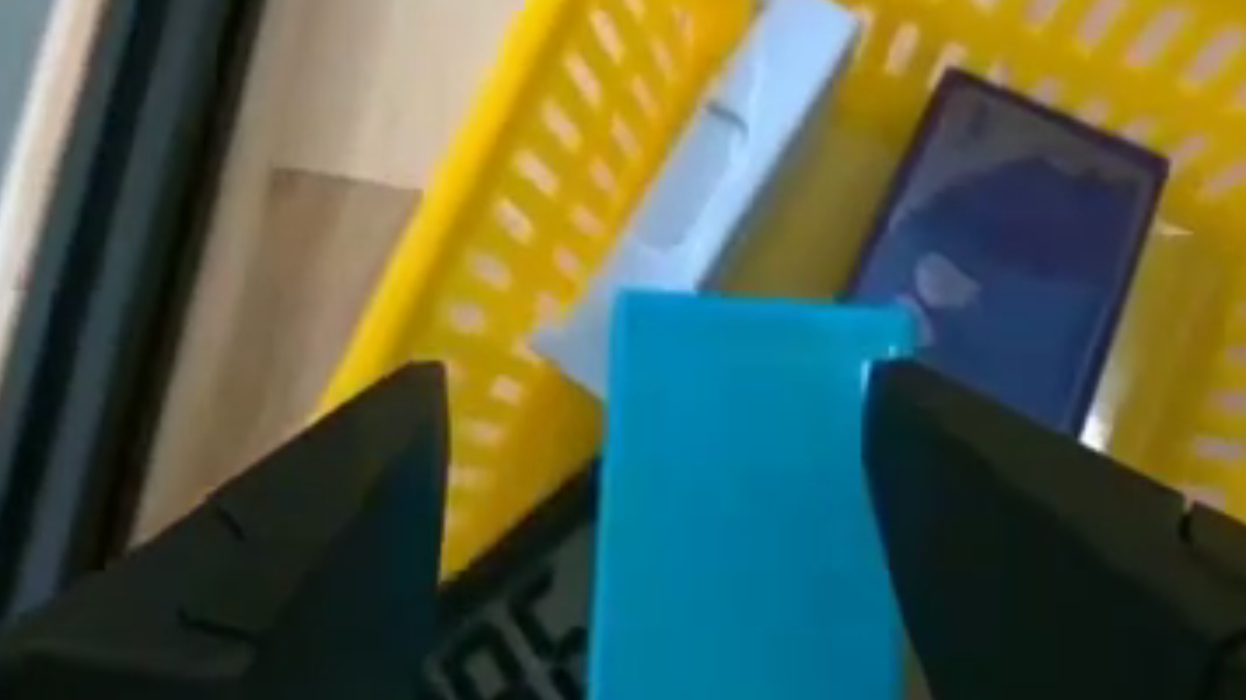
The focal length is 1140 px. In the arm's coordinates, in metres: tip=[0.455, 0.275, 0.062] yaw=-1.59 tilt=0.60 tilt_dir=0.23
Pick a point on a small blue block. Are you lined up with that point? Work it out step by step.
Small blue block: pixel (743, 694)
Going straight down, the gripper lands at: (680, 409)
Gap right in the image ≈ 0.006 m
Gap up in the image ≈ -0.029 m
Image right, in the arm's axes = (cos(yaw), sin(yaw)) = (cos(-1.59), sin(-1.59)) = (-0.019, -1.000)
Image up, in the arm's axes = (-sin(yaw), cos(yaw)) = (1.000, -0.019)
Move = gap right × image right + gap up × image up = 0.006 × (-0.019, -1.000) + (-0.029) × (1.000, -0.019) = (-0.029, -0.005) m
New position = tip + move = (0.455, 0.275) + (-0.029, -0.005) = (0.426, 0.270) m
Distance to move = √((-0.029)² + (-0.005)²) = 0.029 m
Lined up (within 0.02 m)? 0.029 ≥ 0.02, so no
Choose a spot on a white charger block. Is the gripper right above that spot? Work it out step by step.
White charger block: pixel (736, 145)
Going straight down, the gripper lands at: (680, 409)
Gap right in the image ≈ 0.006 m
Gap up in the image ≈ 0.036 m
Image right, in the arm's axes = (cos(yaw), sin(yaw)) = (cos(-1.59), sin(-1.59)) = (-0.019, -1.000)
Image up, in the arm's axes = (-sin(yaw), cos(yaw)) = (1.000, -0.019)
Move = gap right × image right + gap up × image up = 0.006 × (-0.019, -1.000) + 0.036 × (1.000, -0.019) = (0.036, -0.007) m
New position = tip + move = (0.455, 0.275) + (0.036, -0.007) = (0.491, 0.268) m
Distance to move = √(0.036² + (-0.007)²) = 0.037 m
Lined up (within 0.02 m)? 0.037 ≥ 0.02, so no
